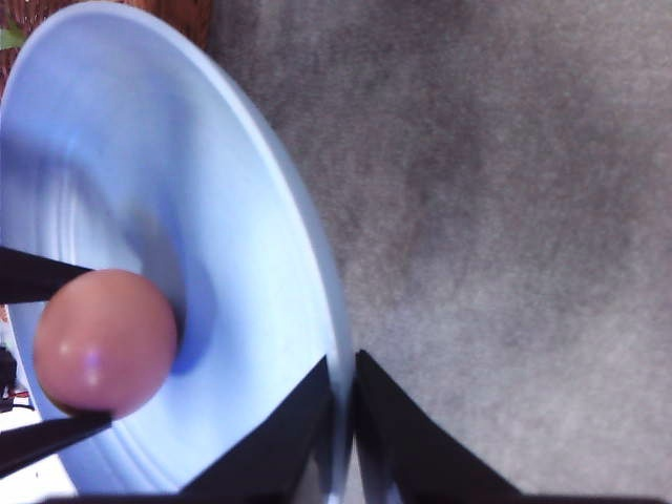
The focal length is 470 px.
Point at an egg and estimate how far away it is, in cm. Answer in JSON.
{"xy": [106, 335], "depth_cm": 16.6}
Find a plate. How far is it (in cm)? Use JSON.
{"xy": [143, 167], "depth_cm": 18.3}
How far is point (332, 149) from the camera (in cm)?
23.7
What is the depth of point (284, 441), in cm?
7.9
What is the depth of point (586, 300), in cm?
17.2
